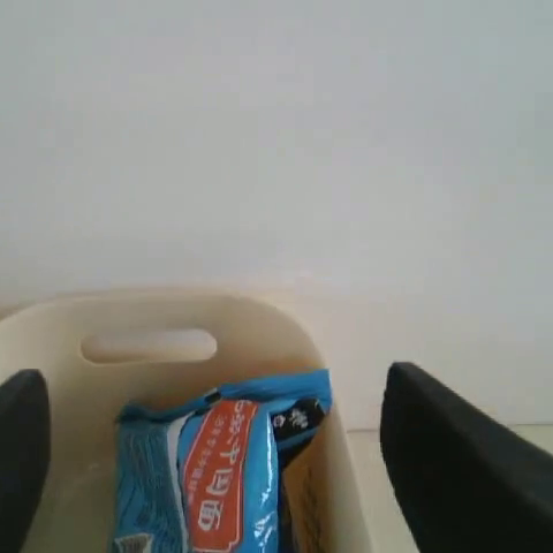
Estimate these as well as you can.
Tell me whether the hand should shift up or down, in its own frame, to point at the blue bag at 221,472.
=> down
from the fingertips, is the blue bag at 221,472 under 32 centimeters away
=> yes
